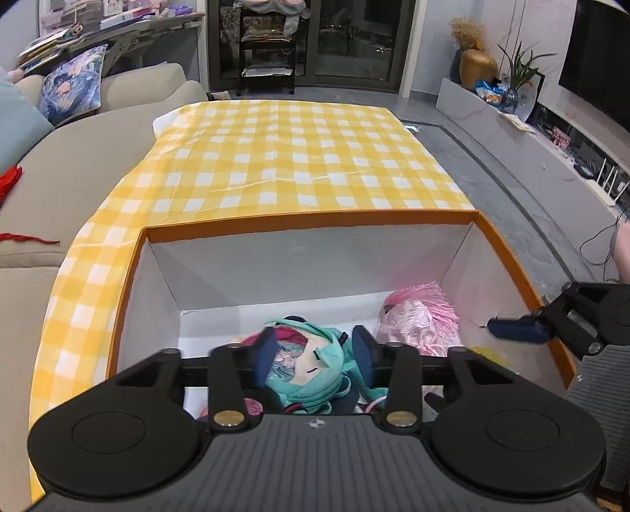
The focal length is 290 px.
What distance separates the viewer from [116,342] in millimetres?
137

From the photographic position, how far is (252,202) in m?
0.398

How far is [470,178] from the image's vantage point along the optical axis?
4.371 feet

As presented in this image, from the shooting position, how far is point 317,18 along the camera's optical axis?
1.698 m

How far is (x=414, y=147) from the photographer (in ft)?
1.893

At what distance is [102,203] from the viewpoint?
370 mm

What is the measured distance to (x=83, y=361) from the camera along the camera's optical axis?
0.718 ft

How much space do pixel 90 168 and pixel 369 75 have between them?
2513 millimetres

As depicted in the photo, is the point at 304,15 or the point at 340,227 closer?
the point at 340,227

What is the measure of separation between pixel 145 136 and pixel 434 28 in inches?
95.79

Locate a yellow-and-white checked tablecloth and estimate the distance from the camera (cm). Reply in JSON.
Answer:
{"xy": [291, 157], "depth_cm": 49.0}

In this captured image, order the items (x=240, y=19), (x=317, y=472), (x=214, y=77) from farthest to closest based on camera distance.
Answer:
1. (x=214, y=77)
2. (x=240, y=19)
3. (x=317, y=472)

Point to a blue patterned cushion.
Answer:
[73, 92]

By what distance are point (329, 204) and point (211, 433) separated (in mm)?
374

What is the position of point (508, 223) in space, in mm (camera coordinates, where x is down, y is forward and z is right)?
(-178, 1107, 860)

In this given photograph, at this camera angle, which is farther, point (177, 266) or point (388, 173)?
point (388, 173)

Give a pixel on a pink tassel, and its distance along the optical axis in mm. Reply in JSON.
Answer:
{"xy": [417, 318], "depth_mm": 243}

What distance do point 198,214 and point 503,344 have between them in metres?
0.389

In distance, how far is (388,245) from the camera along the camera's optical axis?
0.257 meters

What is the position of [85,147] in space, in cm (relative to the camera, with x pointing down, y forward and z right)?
(-29.1, 52.6, -58.5)
